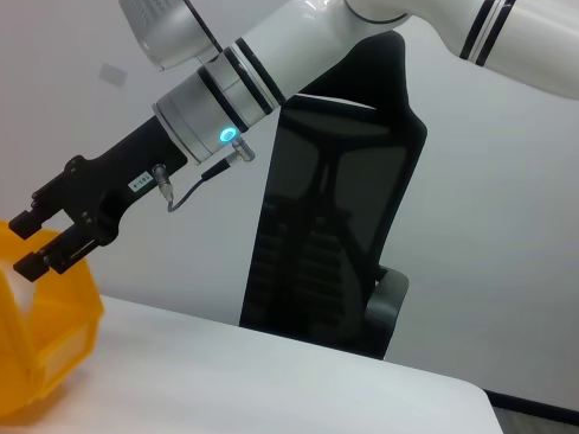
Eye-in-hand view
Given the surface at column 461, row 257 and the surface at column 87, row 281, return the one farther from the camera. The surface at column 461, row 257
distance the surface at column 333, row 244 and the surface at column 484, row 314 Roughly 1.15m
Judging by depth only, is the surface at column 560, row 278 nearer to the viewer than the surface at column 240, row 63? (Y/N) N
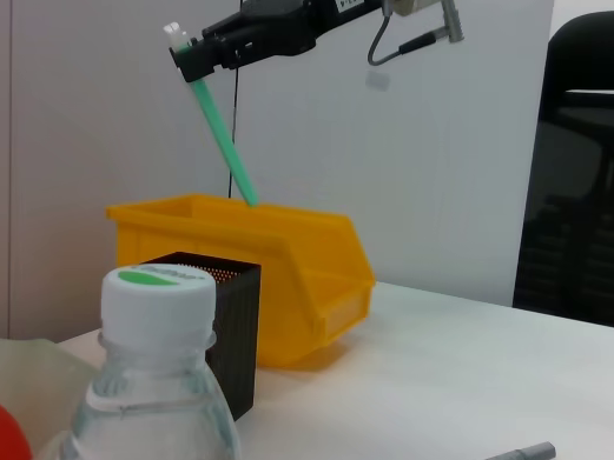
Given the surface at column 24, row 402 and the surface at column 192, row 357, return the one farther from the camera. The surface at column 24, row 402
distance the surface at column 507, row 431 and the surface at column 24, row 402 Roughly 0.33m
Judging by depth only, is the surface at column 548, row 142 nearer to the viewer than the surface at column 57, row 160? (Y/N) N
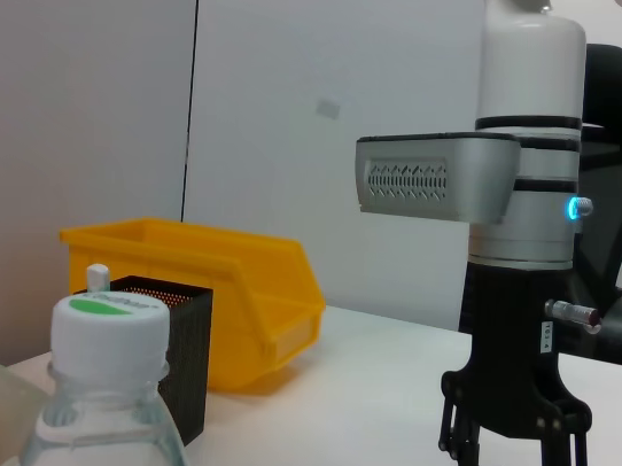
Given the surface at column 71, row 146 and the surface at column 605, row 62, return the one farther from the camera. The surface at column 605, row 62
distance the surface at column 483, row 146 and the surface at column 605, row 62 Roughly 1.50m
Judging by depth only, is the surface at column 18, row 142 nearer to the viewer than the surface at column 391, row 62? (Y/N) Y
